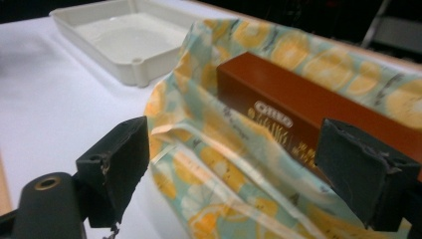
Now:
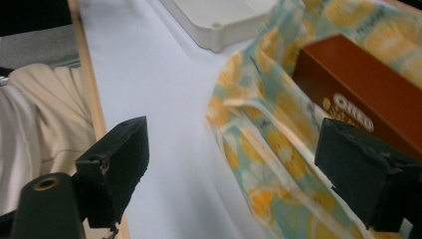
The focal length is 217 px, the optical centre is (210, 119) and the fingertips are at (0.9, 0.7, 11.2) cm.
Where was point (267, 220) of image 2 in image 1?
out of view
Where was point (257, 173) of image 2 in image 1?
[196, 196]
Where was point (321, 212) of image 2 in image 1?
[266, 219]
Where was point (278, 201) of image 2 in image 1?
[222, 221]
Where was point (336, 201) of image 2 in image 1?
[278, 204]
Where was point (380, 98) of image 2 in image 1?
[292, 97]
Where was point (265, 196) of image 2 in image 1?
[208, 219]
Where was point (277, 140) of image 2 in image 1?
[210, 157]
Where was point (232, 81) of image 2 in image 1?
[159, 109]
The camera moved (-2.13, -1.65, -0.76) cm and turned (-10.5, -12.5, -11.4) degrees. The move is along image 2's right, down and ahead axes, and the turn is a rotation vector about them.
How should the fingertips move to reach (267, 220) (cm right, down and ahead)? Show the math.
Same point in image 1: out of view, so can't triangulate
Depth by eye ≈ 15.4 cm
Right of the camera = (x − centre x) × depth / focal length = (267 − 210) × 15.4 / 217 = 4.0 cm
Down from the camera = (y − centre y) × depth / focal length = (220 − 119) × 15.4 / 217 = 7.2 cm
Offset = (right, down, depth) − fingertips = (4.0, 7.2, 15.4) − (0.9, 0.7, 11.2) = (3.1, 6.5, 4.2) cm
Between the fingers? no
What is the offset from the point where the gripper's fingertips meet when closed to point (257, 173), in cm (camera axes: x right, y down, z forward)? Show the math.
Same point in image 1: (196, 196)
Lens distortion: small
Without the rotation = (196, 196) rotated by (10.5, 12.5, 11.4) degrees = (232, 154)
Disparity in x = 232 − 257 = -25 px
Pixels from centre = 232 − 210 = 22 px
Depth = (focal length × move right − pixels from centre × move ahead) / disparity = (217 × (-2.13) − 22 × (-0.76)) / (-25) = (-462.21 − (-16.72)) / (-25) = -445.49 / (-25) = 17.8 cm
Right of the camera = (x − centre x) × depth / focal length = (257 − 210) × 17.8 / 217 = 3.9 cm
Down from the camera = (y − centre y) × depth / focal length = (173 − 119) × 17.8 / 217 = 4.4 cm
Offset = (right, down, depth) − fingertips = (3.9, 4.4, 17.8) − (0.9, 0.7, 11.2) = (3.0, 3.7, 6.6) cm
Between the fingers? no
